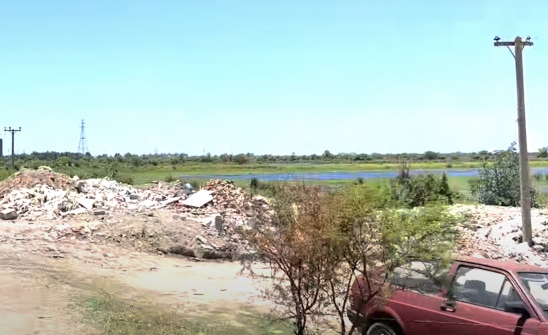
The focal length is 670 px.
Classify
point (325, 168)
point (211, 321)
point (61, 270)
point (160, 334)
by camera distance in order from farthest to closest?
point (325, 168) → point (61, 270) → point (211, 321) → point (160, 334)

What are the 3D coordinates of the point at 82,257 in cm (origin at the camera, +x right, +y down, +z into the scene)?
(-539, 252, 1878)

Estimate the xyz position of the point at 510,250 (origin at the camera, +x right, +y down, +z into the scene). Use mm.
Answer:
(6850, 2393, 19460)

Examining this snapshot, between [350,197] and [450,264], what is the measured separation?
4.92 ft

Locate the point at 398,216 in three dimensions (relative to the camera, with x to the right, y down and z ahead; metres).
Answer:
(1.31, 0.52, 7.03)

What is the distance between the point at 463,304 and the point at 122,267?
476 inches

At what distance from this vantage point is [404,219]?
7.01 metres

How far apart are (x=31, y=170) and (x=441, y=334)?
27849mm

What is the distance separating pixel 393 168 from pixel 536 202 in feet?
27.4

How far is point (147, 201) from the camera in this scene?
28121mm

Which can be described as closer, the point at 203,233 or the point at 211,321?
the point at 211,321

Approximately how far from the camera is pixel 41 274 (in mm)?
15173

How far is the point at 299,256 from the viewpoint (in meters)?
7.30

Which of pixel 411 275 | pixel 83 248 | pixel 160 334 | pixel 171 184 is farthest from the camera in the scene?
pixel 171 184

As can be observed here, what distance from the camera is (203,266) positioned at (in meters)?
19.8

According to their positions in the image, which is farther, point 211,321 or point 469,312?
point 211,321

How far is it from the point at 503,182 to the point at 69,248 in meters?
17.0

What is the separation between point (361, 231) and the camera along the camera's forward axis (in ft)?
23.3

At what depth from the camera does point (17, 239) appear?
20.7m

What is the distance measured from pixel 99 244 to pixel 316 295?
1423 centimetres

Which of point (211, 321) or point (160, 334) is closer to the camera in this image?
point (160, 334)

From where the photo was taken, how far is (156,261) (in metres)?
19.5

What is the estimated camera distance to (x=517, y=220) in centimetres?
2140
